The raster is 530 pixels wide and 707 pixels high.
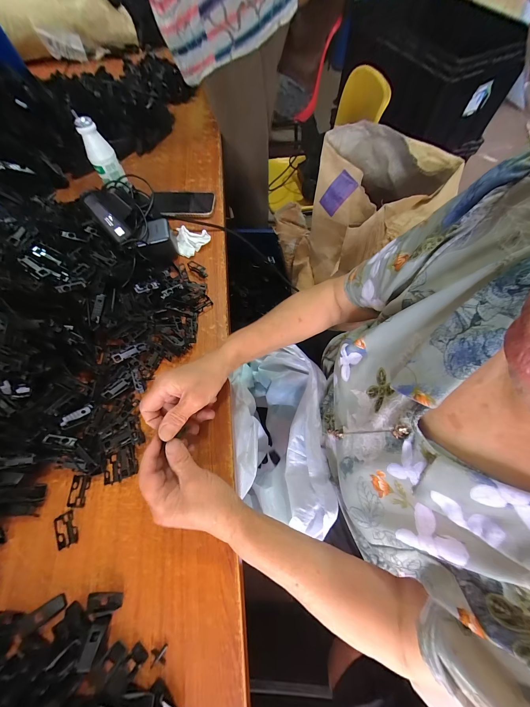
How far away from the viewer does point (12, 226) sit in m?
0.388

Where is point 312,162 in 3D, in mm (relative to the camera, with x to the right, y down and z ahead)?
(174, -704, 933)

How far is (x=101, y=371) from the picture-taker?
40.2 centimetres

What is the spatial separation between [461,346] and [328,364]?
1.034ft

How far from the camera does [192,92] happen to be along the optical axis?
715mm

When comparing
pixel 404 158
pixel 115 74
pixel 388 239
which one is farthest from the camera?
pixel 115 74

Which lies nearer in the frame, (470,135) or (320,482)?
(320,482)

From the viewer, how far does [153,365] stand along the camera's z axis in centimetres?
39.8

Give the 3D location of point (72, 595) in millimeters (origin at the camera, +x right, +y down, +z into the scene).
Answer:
(-229, 287, 301)

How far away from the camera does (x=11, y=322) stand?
1.074ft

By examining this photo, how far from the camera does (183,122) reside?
708 millimetres

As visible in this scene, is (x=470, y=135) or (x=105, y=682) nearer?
(x=105, y=682)

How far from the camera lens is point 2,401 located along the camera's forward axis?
13.31 inches

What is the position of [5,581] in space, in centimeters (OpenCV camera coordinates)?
(-31.7, 27.9, 31.0)

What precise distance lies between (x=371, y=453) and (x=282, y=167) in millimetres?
1310

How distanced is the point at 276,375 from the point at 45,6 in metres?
1.330

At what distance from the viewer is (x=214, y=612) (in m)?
0.291

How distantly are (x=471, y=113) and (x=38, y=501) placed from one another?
1.844 metres

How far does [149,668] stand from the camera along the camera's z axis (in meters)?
0.275

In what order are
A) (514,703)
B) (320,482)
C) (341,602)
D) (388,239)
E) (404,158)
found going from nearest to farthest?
(514,703) → (341,602) → (320,482) → (388,239) → (404,158)

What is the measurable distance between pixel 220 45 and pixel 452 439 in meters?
0.889

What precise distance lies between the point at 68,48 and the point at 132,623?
150.4cm
